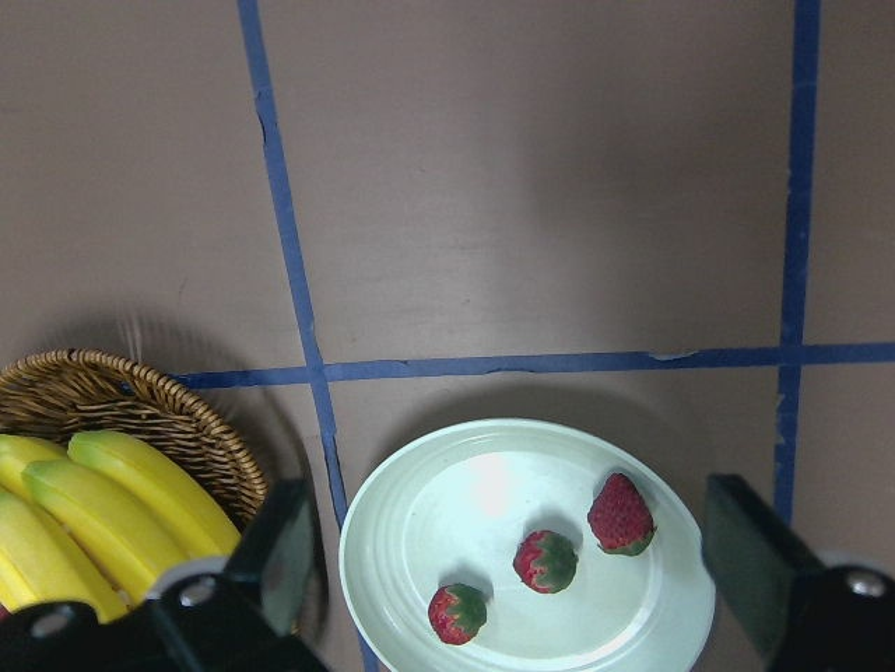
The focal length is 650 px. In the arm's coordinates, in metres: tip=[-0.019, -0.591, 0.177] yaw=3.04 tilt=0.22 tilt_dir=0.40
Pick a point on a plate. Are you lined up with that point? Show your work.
Plate: pixel (462, 496)
Where the gripper would land: (555, 306)
Gap right in the image ≈ -0.047 m
Gap up in the image ≈ -0.106 m
Image right, in the arm's axes = (cos(yaw), sin(yaw)) = (cos(3.04), sin(3.04)) = (-0.995, 0.101)
Image up, in the arm's axes = (-sin(yaw), cos(yaw)) = (-0.101, -0.995)
Move = gap right * image right + gap up * image up = -0.047 * (-0.995, 0.101) + (-0.106) * (-0.101, -0.995) = (0.057, 0.101) m
New position = tip + move = (-0.019, -0.591) + (0.057, 0.101) = (0.038, -0.490) m
Length of the move = sqrt(0.057^2 + 0.101^2) = 0.116 m
Lined up (within 0.02 m)? 0.116 >= 0.02, so no
